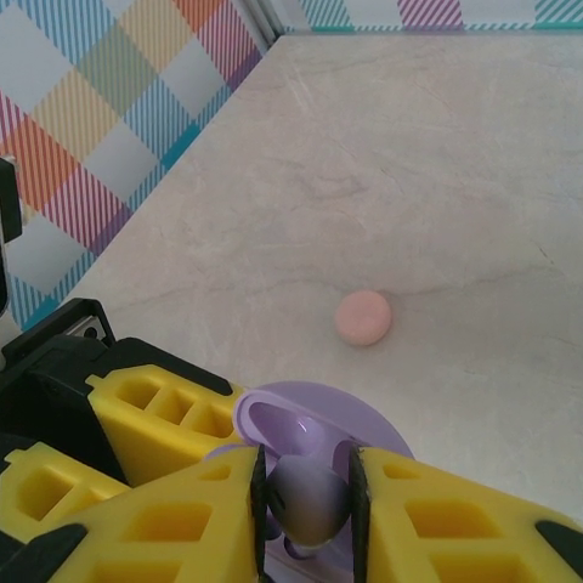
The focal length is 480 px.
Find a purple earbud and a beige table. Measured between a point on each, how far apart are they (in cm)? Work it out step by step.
Purple earbud: at (309, 499), depth ≈ 8.6 cm
Beige table: at (499, 181), depth ≈ 43.2 cm
Difference in the image plane ≈ 22.7 cm
Depth difference = 43.2 − 8.6 = 34.6 cm
Straight-line distance = √(difference in the image plane² + depth difference²) = √(22.7² + 34.6²) = 41.4 cm
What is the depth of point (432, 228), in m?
0.438
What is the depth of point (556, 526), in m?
0.061
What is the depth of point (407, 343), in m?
0.391
